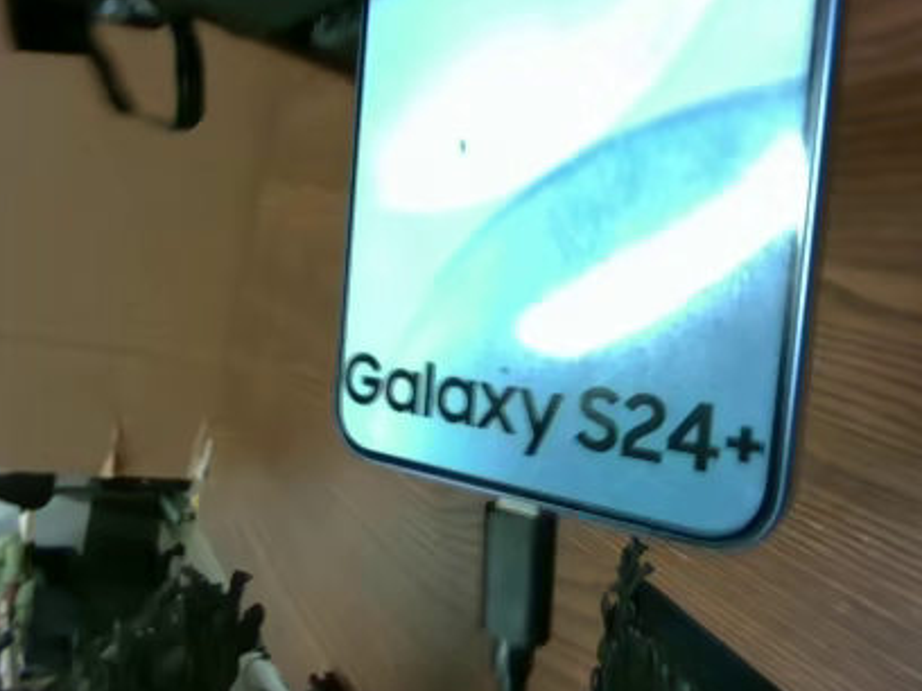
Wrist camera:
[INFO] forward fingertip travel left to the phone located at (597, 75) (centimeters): 4
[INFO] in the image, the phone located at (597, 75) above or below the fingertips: above
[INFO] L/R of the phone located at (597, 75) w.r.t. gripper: right
